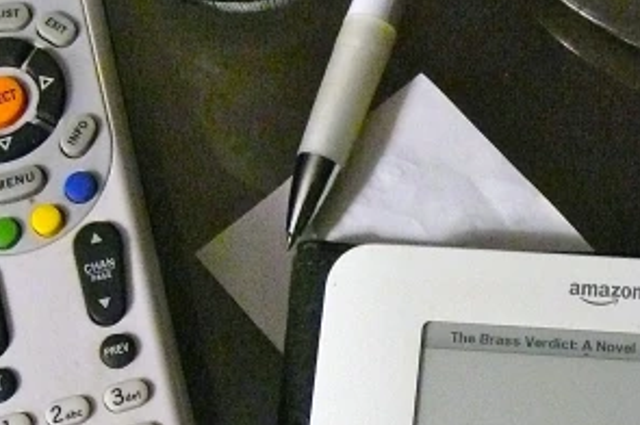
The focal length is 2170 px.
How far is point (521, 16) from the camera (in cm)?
52.2
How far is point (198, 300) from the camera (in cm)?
50.0
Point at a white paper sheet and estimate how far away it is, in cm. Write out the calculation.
Pixel: (393, 204)
Opposite edges: (202, 261), (510, 165)
Span in pixels = sqrt((510 - 202)^2 + (261 - 165)^2) = 323 px
True span ≈ 7.5 cm
Depth = focal length * true span / span in pixels = 2170 * 7.5 / 323 = 50.4 cm
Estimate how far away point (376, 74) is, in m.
0.500
